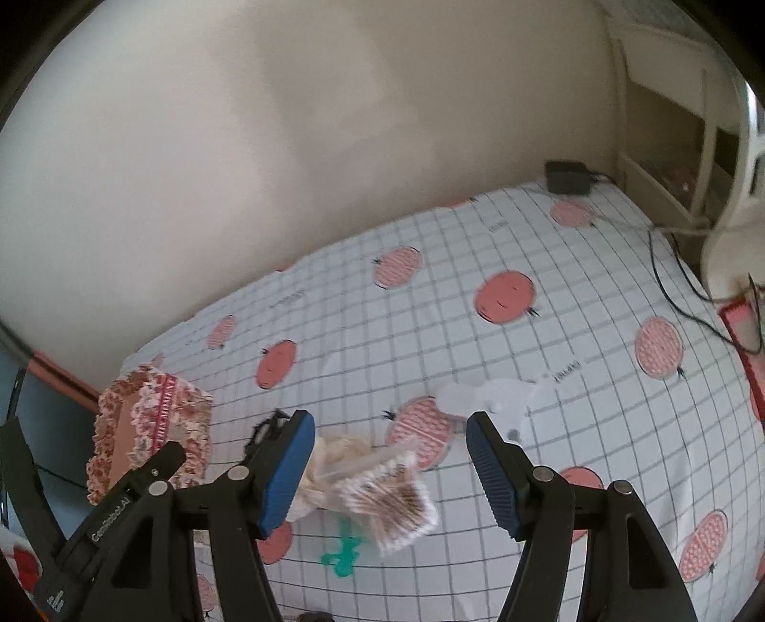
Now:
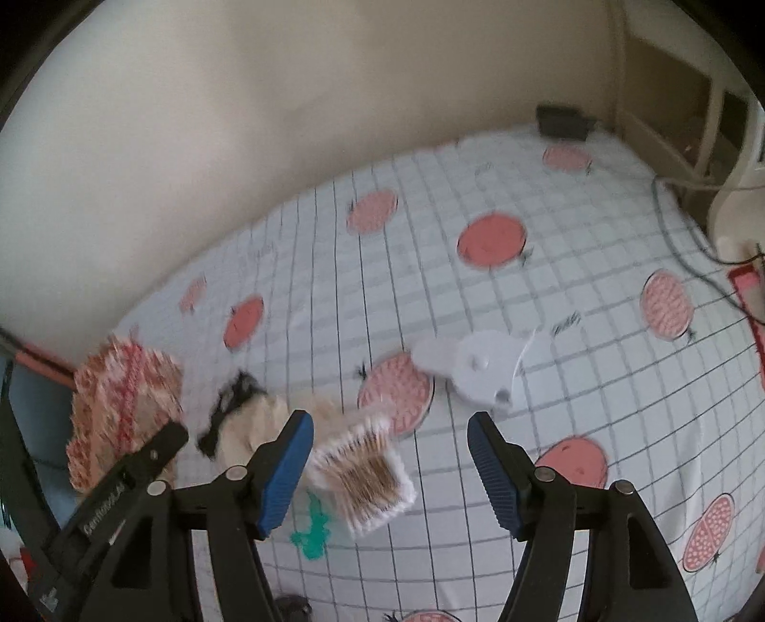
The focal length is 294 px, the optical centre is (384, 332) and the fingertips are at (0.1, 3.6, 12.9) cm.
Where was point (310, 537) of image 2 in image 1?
[340, 557]
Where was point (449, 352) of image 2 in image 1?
[468, 398]
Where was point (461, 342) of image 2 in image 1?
[478, 388]
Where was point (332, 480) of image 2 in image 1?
[367, 506]
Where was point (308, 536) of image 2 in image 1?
[338, 556]
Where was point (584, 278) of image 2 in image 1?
[586, 328]
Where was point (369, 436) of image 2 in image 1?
[398, 468]
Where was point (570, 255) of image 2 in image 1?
[574, 308]
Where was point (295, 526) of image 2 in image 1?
[324, 547]
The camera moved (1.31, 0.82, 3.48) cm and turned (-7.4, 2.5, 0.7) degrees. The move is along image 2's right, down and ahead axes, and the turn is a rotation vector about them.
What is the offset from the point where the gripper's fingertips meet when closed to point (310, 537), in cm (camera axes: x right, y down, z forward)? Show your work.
In image 1: (340, 557)
Lens distortion: too large to triangulate
Depth by eye: about 19.5 cm
Right of the camera: about -6.1 cm
Down from the camera: about 17.1 cm
Offset = (right, down, depth) - fingertips = (-6.1, 17.1, 19.5) - (0.1, 3.6, 12.9) = (-6.2, 13.5, 6.6) cm
Would closing now pinch that exact spot? no
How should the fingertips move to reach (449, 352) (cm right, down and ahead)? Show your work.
In image 1: (468, 398)
Lens distortion: small
Without the rotation = (468, 398) rotated by (7.4, -2.5, -0.7) degrees = (453, 358)
Disparity in y = 358 - 352 = 6 px, too small to triangulate
Depth by eye: about 21.0 cm
Right of the camera: about 4.8 cm
Down from the camera: about 1.5 cm
Offset = (right, down, depth) - fingertips = (4.8, 1.5, 21.0) - (0.1, 3.6, 12.9) = (4.7, -2.1, 8.1) cm
Would closing now pinch that exact spot? no
